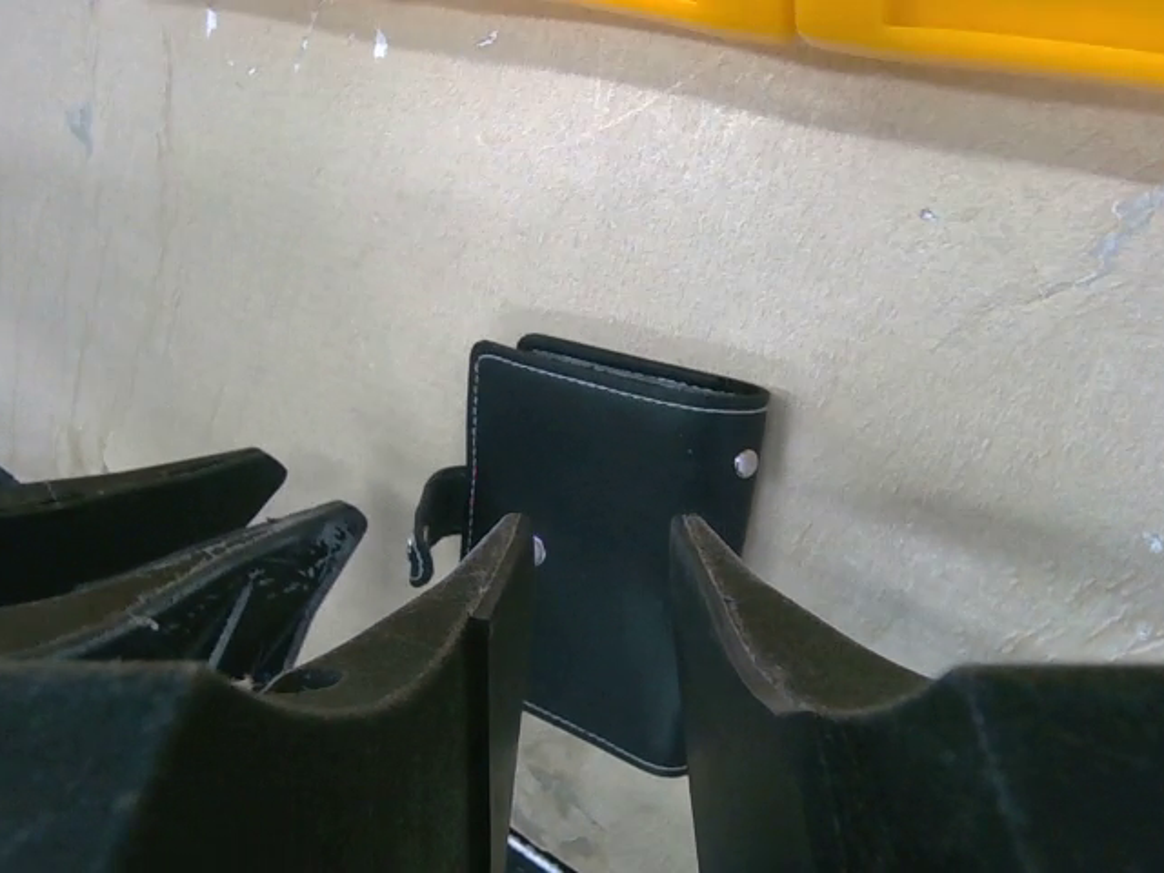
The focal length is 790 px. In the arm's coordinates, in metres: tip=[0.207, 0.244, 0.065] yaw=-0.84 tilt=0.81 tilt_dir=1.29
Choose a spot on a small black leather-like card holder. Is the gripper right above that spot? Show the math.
Small black leather-like card holder: at (613, 437)
Where the gripper would land: (688, 479)
Error right in the image ≈ -0.020 m
Error up in the image ≈ 0.007 m
Image right, in the arm's axes = (cos(yaw), sin(yaw)) = (cos(-0.84), sin(-0.84)) = (0.667, -0.745)
Image up, in the arm's axes = (-sin(yaw), cos(yaw)) = (0.745, 0.667)
Move = error right * image right + error up * image up = -0.020 * (0.667, -0.745) + 0.007 * (0.745, 0.667) = (-0.008, 0.020) m
Target = tip + move = (0.207, 0.244) + (-0.008, 0.020) = (0.199, 0.264) m
Length of the move = sqrt((-0.008)^2 + 0.020^2) = 0.022 m
Lined up (within 0.02 m)? 0.022 >= 0.02, so no
